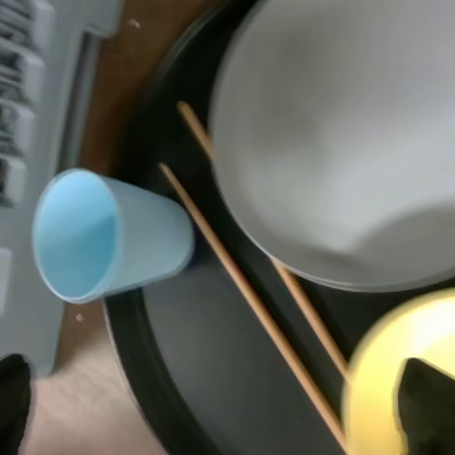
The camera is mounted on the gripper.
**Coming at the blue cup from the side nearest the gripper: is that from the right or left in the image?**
right

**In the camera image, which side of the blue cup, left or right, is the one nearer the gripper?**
right

